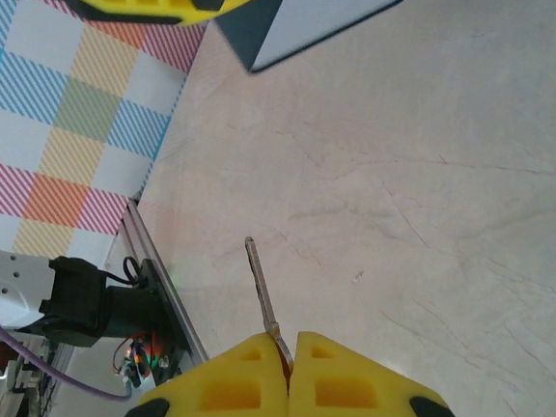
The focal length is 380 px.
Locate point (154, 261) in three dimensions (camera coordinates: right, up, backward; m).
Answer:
(-0.180, -0.077, -0.554)

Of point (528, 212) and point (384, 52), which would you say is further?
point (384, 52)

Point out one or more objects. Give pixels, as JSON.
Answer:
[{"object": "key", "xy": [259, 280]}]

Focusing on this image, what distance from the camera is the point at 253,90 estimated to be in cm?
44.3

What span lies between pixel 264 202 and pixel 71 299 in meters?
0.24

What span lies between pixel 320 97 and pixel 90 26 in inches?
18.58

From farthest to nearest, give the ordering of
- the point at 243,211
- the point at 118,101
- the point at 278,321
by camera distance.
the point at 118,101 > the point at 243,211 > the point at 278,321

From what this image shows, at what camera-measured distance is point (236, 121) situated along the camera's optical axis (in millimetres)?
458

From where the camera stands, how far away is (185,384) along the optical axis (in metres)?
0.07

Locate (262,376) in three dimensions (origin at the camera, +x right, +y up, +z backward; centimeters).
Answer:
(-0.3, -3.1, -7.0)

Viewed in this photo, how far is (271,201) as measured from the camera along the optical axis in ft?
1.17

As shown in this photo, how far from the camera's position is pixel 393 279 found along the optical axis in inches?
9.15

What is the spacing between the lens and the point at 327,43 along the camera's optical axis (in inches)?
13.74

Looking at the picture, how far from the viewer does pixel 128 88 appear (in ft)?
2.19

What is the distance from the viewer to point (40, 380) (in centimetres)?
105.1

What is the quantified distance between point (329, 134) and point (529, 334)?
0.661ft

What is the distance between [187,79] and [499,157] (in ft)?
1.82

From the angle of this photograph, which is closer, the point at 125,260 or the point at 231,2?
the point at 231,2
